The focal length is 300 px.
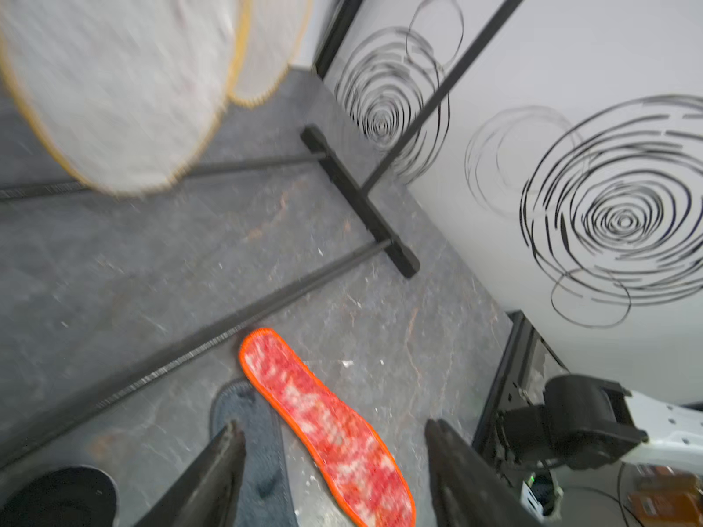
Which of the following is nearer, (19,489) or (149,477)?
(19,489)

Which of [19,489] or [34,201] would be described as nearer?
[19,489]

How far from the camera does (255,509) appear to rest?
23.4 centimetres

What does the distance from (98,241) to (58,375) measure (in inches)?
4.56

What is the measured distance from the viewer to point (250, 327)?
0.31 meters

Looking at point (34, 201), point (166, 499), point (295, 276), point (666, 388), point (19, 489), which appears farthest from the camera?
point (666, 388)

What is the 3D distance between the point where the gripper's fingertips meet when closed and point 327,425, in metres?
0.23

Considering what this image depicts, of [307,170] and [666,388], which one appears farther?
[666,388]

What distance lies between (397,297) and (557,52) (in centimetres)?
47.1

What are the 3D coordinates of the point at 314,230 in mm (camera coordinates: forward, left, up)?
(439, 57, 46)

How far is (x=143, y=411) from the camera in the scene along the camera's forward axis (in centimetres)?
22.4

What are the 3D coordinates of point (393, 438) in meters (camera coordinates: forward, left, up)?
(0.342, -0.047, -0.189)

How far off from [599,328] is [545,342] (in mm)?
97

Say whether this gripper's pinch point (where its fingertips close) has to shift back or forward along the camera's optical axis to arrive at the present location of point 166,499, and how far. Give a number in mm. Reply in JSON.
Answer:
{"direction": "back", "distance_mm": 34}

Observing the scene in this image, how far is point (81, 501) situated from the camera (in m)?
0.18

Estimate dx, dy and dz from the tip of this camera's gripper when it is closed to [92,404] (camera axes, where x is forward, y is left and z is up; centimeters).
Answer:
(11.1, 18.6, -4.6)

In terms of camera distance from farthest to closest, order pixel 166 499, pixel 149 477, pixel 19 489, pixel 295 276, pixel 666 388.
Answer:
pixel 666 388 > pixel 295 276 > pixel 149 477 > pixel 19 489 > pixel 166 499

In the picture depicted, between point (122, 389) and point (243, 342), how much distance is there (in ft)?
0.33

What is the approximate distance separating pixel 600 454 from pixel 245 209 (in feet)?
1.61

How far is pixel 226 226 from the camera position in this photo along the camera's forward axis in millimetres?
354

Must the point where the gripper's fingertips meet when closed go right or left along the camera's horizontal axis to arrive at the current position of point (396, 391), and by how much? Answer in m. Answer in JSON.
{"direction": "right", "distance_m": 0.061}

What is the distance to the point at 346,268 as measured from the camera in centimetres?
42.0

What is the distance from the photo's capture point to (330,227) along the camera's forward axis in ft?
1.52

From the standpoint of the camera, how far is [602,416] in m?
0.34

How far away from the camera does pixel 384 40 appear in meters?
0.67

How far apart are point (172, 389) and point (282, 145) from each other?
1.277 ft

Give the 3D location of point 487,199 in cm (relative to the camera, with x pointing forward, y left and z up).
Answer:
(65.0, -28.8, 12.8)
